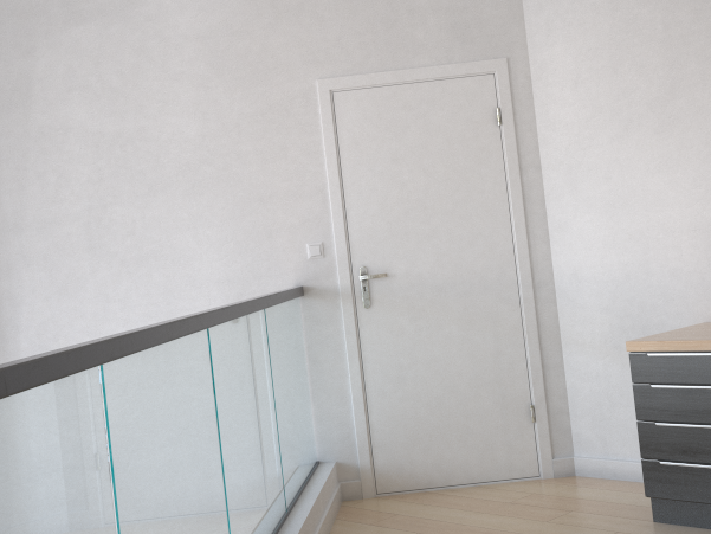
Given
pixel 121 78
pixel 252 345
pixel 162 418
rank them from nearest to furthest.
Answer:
pixel 162 418
pixel 252 345
pixel 121 78

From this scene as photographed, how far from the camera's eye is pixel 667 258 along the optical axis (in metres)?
4.73

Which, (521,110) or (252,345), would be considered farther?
(521,110)

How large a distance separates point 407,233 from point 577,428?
1.30 m

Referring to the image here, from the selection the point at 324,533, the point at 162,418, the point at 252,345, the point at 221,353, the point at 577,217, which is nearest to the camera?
the point at 162,418

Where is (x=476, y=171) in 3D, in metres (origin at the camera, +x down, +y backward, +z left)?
(-0.49, -5.27, -0.61)

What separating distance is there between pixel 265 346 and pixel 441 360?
1298mm

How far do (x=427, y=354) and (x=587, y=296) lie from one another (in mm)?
855

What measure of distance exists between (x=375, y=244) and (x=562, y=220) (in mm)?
949

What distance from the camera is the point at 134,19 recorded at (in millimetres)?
5417

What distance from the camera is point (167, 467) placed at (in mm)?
2769

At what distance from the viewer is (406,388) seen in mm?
5325

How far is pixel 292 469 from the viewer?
4.63 metres

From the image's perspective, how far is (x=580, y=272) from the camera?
5119 millimetres

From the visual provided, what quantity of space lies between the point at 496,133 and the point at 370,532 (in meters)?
2.04

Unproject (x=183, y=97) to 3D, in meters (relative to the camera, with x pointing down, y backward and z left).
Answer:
(-0.86, -5.40, 0.87)

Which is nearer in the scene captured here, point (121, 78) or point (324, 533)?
point (324, 533)

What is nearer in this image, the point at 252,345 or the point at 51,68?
the point at 252,345

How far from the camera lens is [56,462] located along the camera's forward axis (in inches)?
80.8

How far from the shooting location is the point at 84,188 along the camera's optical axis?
17.9 ft

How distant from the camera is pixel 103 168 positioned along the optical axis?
5.45 meters

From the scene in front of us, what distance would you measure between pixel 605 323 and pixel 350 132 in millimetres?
1591

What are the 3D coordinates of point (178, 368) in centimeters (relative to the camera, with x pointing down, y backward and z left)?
(28, -297, 49)
